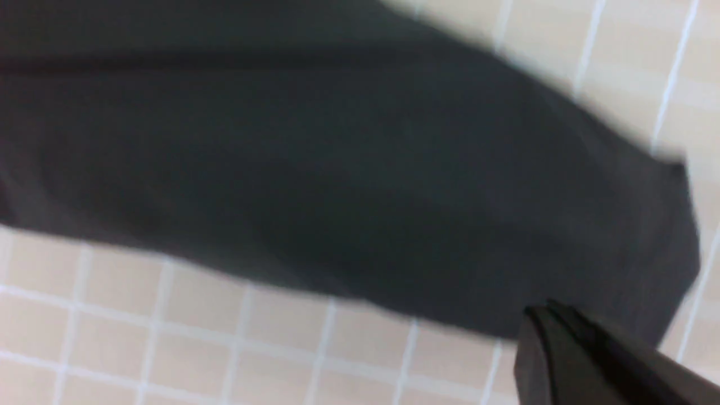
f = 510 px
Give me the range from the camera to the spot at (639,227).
The camera sees the spot at (639,227) at a depth of 26.5 cm.
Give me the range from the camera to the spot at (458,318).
The camera sees the spot at (458,318) at a depth of 27.4 cm.
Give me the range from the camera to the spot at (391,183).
The camera sees the spot at (391,183) at a depth of 27.1 cm.
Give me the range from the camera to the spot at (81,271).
The camera sees the spot at (81,271) at a depth of 28.4 cm.
